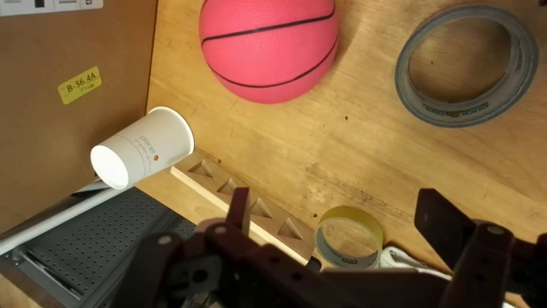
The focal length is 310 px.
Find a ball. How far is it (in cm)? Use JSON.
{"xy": [268, 39], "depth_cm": 23.1}
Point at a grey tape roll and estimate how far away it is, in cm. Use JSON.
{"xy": [470, 112], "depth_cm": 25.5}
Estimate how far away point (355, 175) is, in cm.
36.3
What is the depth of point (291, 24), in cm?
22.7
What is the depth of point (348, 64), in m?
0.31
